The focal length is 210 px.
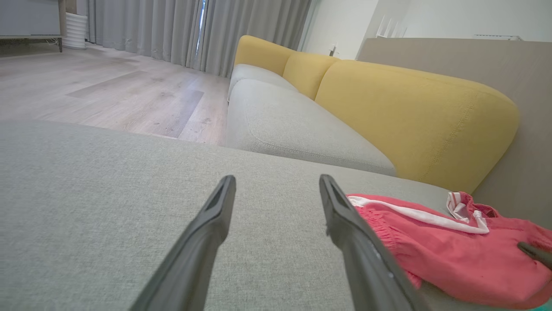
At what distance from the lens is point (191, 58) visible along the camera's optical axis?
3183 millimetres

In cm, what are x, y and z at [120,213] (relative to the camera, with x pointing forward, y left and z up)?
(19.2, 14.4, -4.5)

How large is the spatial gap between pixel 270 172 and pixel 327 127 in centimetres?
51.2

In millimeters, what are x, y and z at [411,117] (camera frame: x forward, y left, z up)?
(776, -507, 176)

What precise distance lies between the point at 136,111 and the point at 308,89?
1255 mm

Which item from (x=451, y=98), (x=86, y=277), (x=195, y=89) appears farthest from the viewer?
(x=195, y=89)

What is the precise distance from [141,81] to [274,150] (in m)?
1.924

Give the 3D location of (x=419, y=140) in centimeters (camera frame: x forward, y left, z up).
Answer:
(72.8, -50.5, 8.5)

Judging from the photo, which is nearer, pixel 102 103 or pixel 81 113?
pixel 81 113

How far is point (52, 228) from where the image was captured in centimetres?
16.1

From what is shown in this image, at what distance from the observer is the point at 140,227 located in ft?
0.610

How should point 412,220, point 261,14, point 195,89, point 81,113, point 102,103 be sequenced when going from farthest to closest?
1. point 261,14
2. point 195,89
3. point 102,103
4. point 81,113
5. point 412,220

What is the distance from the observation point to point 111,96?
1.398 m

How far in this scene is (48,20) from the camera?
5.721 ft

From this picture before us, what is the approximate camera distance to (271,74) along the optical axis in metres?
2.143

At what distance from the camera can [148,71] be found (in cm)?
227.3

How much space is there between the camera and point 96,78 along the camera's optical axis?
1620 millimetres

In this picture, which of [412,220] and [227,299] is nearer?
[227,299]

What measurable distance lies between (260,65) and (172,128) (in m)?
1.747

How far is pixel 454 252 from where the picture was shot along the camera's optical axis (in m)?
0.235

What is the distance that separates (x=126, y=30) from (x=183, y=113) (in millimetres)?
2507

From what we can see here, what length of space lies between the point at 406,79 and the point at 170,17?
131.78 inches

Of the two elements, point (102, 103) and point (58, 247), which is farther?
point (102, 103)
